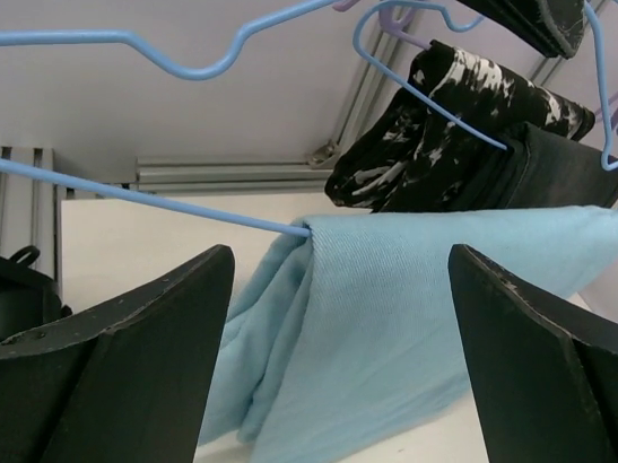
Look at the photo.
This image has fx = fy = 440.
Say whether the arm needs to shift left or right to align with the black-and-white patterned garment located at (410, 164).
A: right
B: left
Answer:
A
what is distance of the black-and-white patterned garment to the camera
A: 10 cm
B: 39 cm
C: 20 cm
D: 76 cm
Answer:
B
